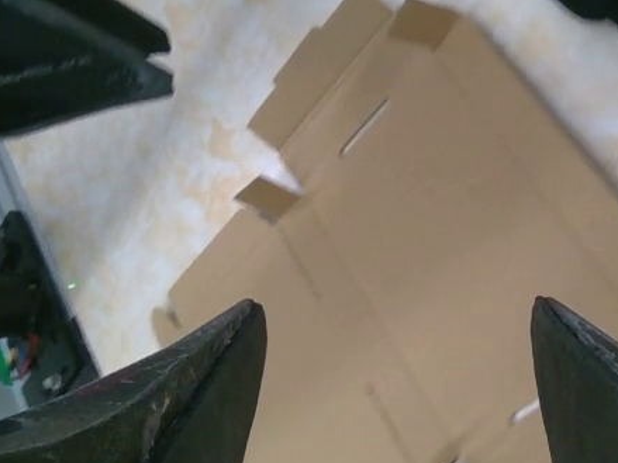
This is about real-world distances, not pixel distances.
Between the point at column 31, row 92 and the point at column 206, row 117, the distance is 9 inches.
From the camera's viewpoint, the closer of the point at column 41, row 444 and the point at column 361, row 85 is the point at column 41, row 444.
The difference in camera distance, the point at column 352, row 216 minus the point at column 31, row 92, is 5 inches.
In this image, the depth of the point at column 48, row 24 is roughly 10 inches.
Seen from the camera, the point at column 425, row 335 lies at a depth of 14 inches.
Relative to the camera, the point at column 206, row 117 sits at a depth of 19 inches.
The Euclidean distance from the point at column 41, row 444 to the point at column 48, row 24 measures 9 inches.
